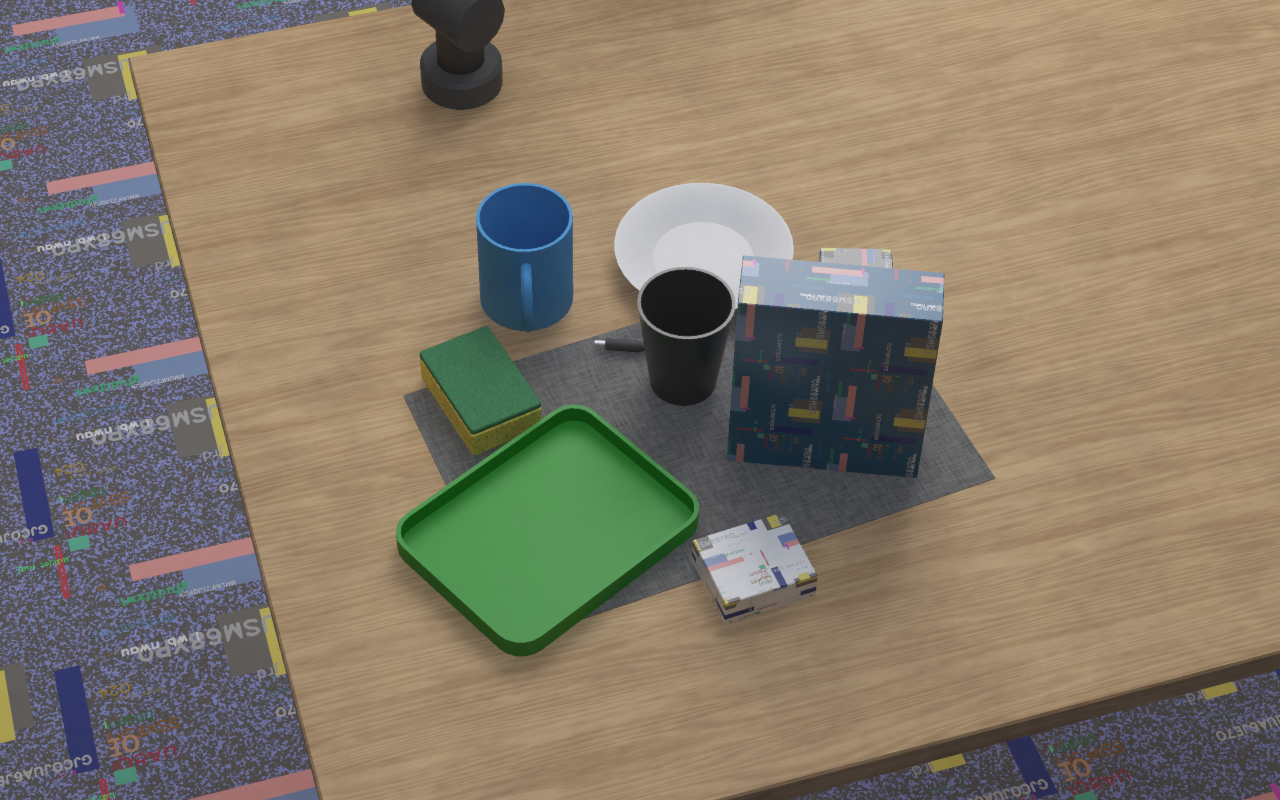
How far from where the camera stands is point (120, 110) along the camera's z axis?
139.62 inches

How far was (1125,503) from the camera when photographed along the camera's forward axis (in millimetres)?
2113

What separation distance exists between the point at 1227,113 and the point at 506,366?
2.666 feet

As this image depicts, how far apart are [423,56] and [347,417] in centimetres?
45.0

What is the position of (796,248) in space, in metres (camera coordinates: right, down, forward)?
(0.150, -0.145, 2.308)

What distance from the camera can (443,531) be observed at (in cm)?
207.6

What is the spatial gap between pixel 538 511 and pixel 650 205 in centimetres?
37.5

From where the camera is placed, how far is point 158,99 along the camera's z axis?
7.971 feet

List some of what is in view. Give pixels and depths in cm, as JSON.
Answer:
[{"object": "sponge", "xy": [480, 389], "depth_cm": 213.9}, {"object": "tray", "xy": [547, 529], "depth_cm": 207.9}]

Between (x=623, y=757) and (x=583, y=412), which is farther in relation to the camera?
(x=583, y=412)

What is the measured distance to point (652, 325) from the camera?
6.882ft

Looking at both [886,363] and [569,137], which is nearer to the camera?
[886,363]

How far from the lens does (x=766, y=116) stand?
2.428 meters

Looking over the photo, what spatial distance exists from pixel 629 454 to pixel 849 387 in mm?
214

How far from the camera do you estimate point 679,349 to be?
6.897ft

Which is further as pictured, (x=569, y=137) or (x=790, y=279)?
(x=569, y=137)

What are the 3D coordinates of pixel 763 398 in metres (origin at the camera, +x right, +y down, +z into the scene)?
(0.106, -0.001, 2.066)

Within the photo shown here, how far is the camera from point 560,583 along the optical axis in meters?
2.042
